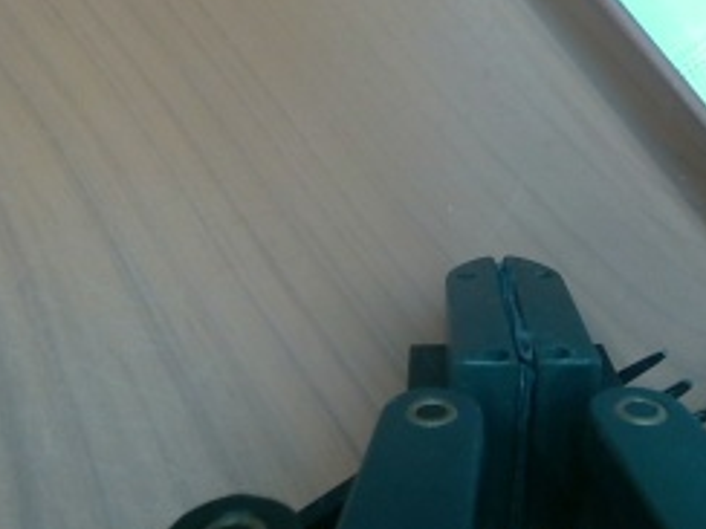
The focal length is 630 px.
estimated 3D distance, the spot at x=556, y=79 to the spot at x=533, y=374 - 2.9 inches.
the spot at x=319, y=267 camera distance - 4.6 inches.
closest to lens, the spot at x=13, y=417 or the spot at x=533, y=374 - The spot at x=533, y=374.
